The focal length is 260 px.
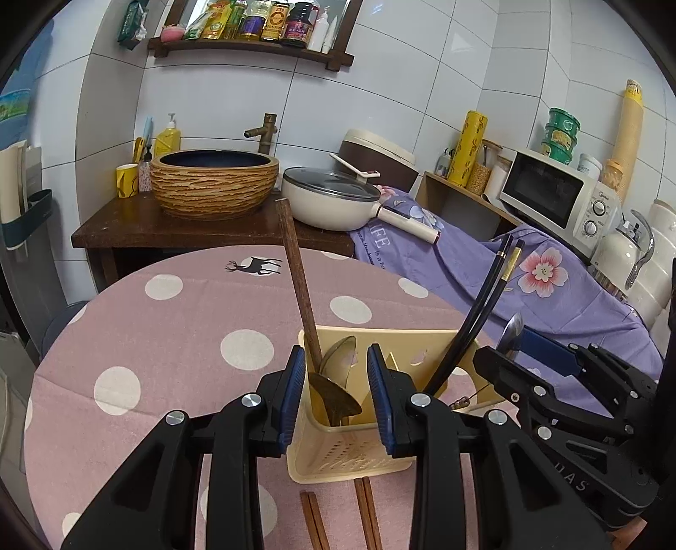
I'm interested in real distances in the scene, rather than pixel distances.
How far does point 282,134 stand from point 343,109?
260 mm

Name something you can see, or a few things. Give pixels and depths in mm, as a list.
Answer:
- cream utensil holder (350,461): 161 mm
- metal spoon (340,353): 166 mm
- wooden spoon (295,270): 141 mm

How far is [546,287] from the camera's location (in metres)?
0.551

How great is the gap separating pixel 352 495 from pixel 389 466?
0.049 meters

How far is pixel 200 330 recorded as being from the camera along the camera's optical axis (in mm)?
317

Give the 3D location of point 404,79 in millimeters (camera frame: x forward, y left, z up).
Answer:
(813, -280, 863)

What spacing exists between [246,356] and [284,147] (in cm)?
84.7

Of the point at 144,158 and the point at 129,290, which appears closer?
the point at 129,290

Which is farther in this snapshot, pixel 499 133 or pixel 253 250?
pixel 499 133

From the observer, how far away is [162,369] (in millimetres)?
249

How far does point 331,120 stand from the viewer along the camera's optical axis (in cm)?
86.6

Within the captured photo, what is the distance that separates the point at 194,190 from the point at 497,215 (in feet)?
3.536

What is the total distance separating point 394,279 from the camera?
1.831ft

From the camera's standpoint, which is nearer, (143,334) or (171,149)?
(143,334)

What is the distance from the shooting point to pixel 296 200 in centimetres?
62.9

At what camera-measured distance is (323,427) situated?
0.110 m

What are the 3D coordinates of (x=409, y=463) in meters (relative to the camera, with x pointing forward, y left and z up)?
(0.216, -0.075, -0.186)

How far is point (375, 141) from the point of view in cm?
77.0
